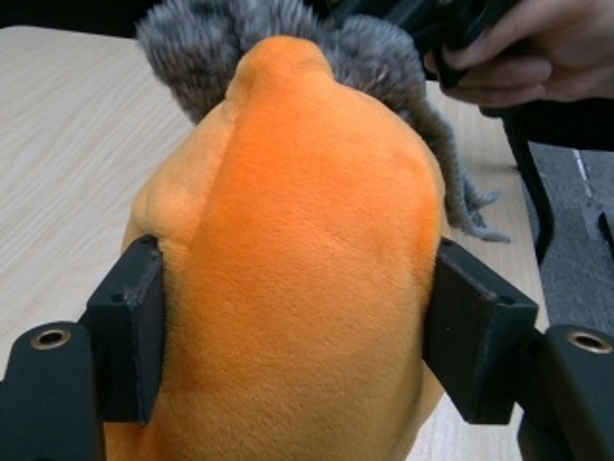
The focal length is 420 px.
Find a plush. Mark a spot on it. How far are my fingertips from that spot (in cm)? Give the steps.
Where the fingertips would meet: pixel (288, 258), depth ≈ 11.4 cm
Plush: pixel (294, 212), depth ≈ 8.1 cm
Ahead = object depth - fingertip depth = 8.1 - 11.4 = -3.3 cm
Right of the fingertips ≈ -0.2 cm
Down from the fingertips ≈ -1.1 cm
Straight-line distance = √(ahead² + right² + down²) = √((-3.3)² + (-0.2)² + (-1.1)²) = 3.5 cm
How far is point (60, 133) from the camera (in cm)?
34.5
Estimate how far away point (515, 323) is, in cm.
6.8
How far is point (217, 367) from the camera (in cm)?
7.8
